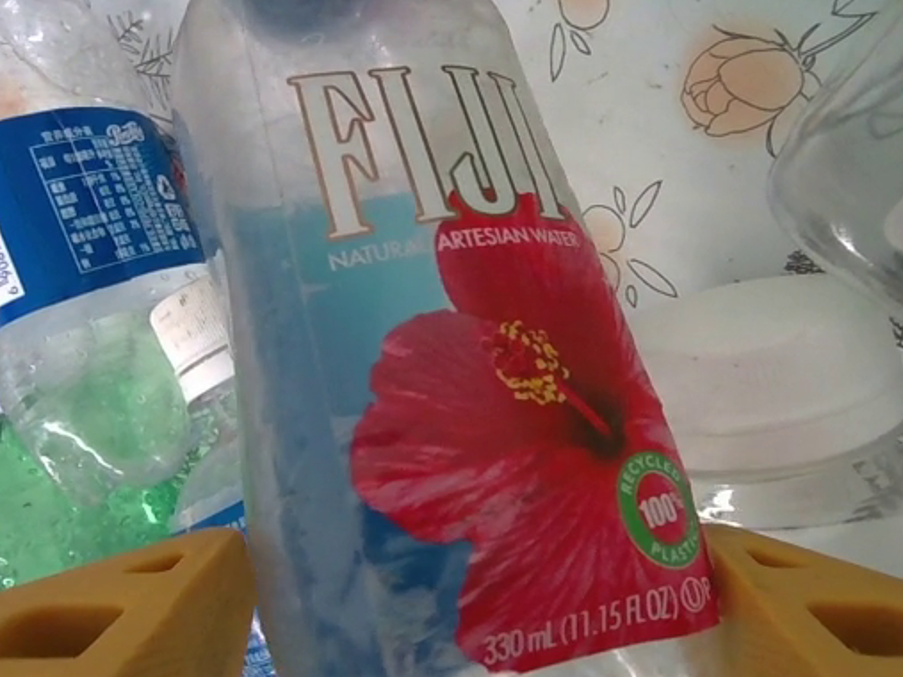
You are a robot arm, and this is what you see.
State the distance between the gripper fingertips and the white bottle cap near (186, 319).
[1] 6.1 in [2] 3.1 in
[2] 3.1 in
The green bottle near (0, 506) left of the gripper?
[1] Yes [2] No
[1] Yes
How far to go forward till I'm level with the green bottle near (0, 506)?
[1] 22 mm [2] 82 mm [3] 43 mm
[2] 82 mm
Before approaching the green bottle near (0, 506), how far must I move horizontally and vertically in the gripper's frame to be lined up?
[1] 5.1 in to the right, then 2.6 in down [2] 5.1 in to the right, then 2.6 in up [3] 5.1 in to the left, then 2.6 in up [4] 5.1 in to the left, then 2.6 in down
[4] 5.1 in to the left, then 2.6 in down
